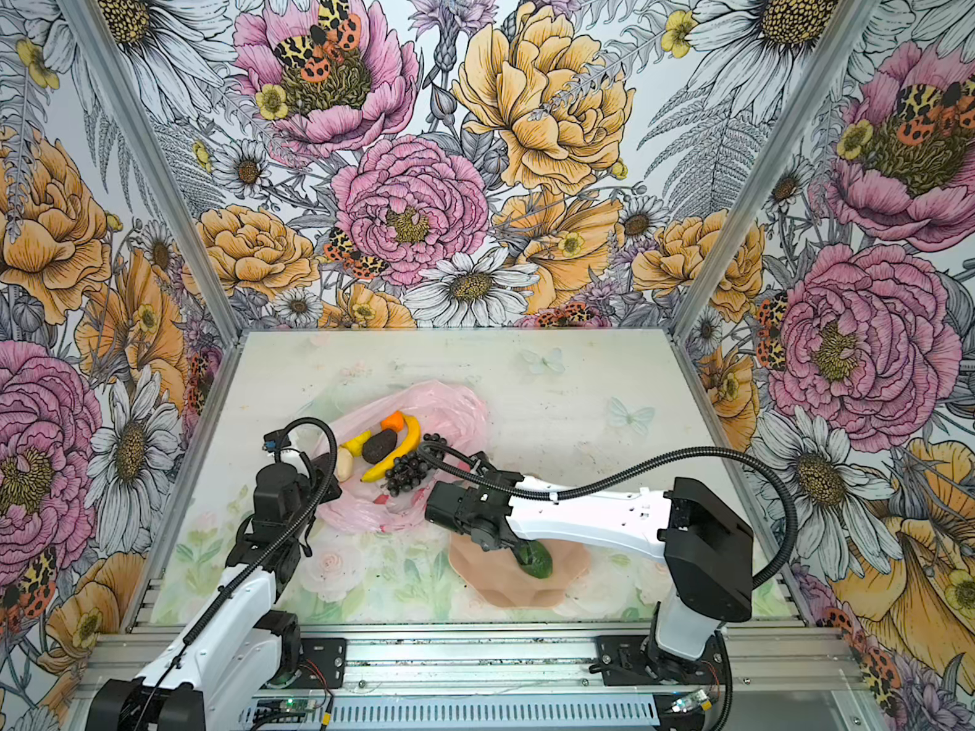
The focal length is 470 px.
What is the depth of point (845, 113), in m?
0.773
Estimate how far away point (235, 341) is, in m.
1.260
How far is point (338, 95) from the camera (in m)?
0.847
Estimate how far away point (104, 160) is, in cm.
79.7
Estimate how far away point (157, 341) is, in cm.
95.1
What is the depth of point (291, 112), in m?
0.866
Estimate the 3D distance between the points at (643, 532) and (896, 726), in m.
0.637
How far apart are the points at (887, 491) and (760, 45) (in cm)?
74.7
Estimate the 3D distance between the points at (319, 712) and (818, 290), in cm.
109.1
